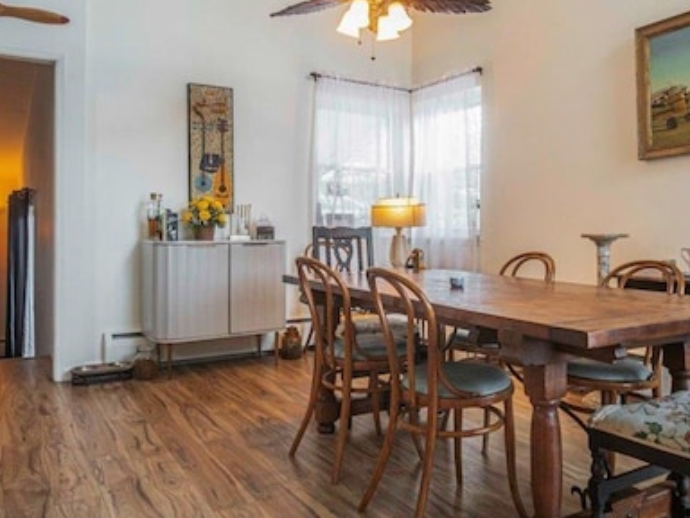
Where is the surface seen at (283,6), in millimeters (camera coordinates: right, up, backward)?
(-512, 2165, -5092)

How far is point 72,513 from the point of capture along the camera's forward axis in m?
2.35

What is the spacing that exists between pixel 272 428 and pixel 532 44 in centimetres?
326

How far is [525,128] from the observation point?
172 inches

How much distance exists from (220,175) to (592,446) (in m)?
3.82

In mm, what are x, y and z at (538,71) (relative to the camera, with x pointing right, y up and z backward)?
(1454, 1410, -4241)

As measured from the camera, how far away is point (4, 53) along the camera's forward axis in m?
4.22

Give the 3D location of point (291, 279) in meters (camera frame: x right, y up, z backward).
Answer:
(-0.25, -0.10, -3.06)

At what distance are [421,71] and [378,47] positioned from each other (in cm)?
47

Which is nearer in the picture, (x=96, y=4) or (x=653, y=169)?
(x=653, y=169)

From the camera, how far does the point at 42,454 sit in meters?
3.00

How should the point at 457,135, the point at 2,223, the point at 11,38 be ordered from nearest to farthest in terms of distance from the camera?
the point at 11,38 → the point at 457,135 → the point at 2,223

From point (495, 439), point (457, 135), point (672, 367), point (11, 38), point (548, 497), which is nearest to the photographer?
point (548, 497)

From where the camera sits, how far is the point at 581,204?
394 cm

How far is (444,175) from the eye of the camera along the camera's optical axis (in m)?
5.20

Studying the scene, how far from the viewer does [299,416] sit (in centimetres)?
343

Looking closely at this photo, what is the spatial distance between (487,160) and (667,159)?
164 cm

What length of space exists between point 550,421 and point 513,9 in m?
3.74

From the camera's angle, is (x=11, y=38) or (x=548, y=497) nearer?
(x=548, y=497)

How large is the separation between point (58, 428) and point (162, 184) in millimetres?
2000

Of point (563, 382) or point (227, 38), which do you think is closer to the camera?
point (563, 382)

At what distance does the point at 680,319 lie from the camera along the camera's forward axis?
164cm

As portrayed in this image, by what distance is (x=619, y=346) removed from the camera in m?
1.70
